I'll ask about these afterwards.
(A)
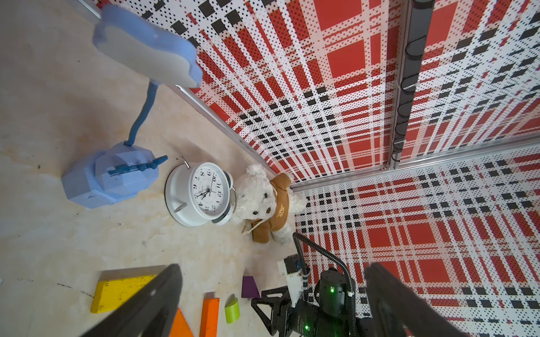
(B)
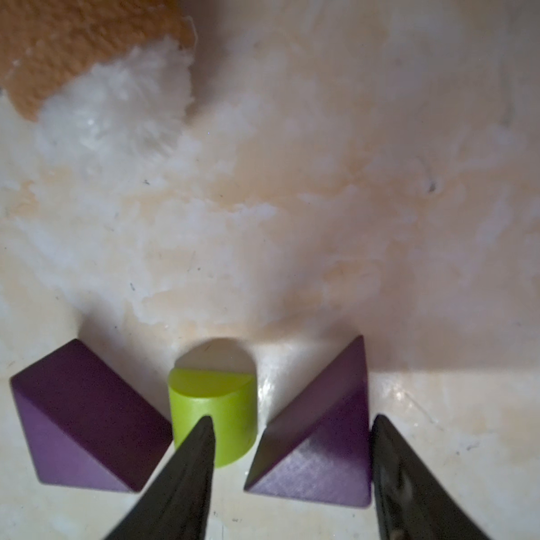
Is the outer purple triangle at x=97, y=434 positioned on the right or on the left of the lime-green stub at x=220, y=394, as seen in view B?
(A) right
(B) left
B
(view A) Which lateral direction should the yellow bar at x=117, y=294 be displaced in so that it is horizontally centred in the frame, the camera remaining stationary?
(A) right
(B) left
A
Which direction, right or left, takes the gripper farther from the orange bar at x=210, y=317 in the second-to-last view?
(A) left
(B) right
B
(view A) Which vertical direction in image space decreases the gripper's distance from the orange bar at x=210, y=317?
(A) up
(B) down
B
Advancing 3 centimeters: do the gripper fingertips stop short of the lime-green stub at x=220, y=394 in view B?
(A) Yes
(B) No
B
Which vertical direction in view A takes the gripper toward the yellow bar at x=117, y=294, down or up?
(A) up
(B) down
B
